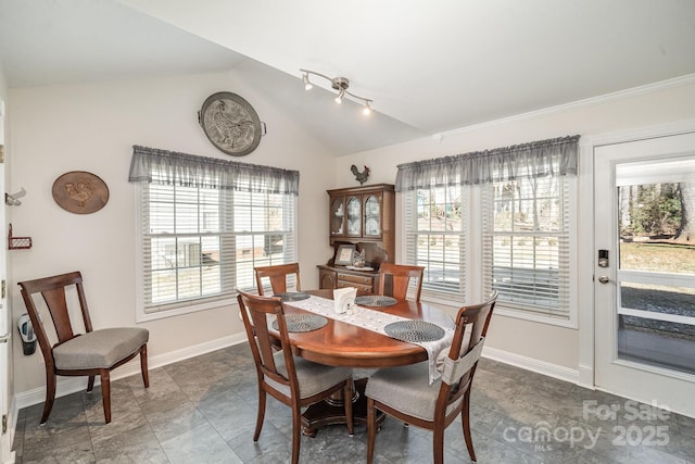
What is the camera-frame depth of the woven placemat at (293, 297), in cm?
278.7
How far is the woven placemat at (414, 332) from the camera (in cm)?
192.2
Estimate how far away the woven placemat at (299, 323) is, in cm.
208.2
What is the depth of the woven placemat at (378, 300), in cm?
262.9
